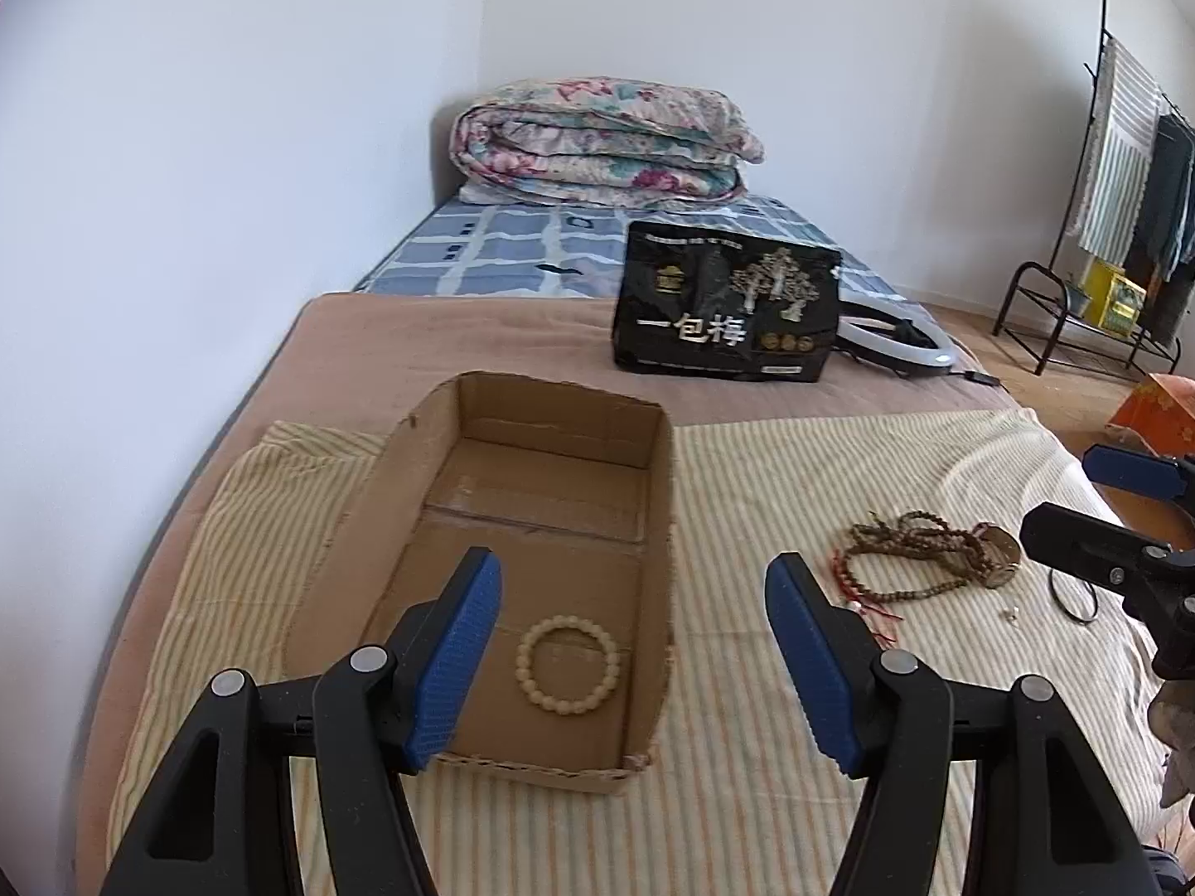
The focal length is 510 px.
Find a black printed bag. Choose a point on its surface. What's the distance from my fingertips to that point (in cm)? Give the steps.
Where the fingertips would meet: at (628, 562), depth ≈ 13.1 cm
Black printed bag: at (728, 304), depth ≈ 50.2 cm
Forward = object depth − fingertip depth = 50.2 − 13.1 = 37.1 cm
Right of the fingertips ≈ 10.0 cm
Down from the fingertips ≈ -16.0 cm
Straight-line distance = √(forward² + right² + down²) = √(37.1² + 10.0² + (-16.0)²) = 41.6 cm
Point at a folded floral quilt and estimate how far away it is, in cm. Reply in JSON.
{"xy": [603, 142], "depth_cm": 106.1}
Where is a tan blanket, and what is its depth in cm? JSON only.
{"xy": [479, 337], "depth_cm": 54.6}
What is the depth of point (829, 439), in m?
0.460
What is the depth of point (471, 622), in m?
0.093
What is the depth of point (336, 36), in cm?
44.1
